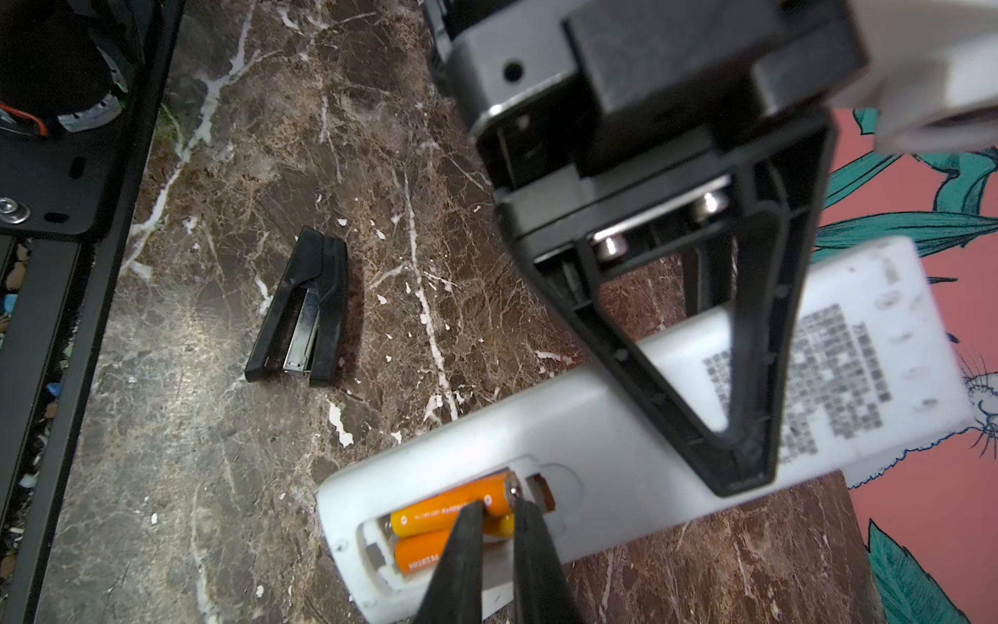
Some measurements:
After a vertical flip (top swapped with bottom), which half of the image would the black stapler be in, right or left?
left

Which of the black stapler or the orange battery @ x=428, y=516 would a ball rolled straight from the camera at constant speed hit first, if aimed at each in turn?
the orange battery

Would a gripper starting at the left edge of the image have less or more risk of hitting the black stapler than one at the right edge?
more

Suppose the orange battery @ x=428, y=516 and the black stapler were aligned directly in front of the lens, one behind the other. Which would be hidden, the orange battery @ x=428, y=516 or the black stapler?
the black stapler

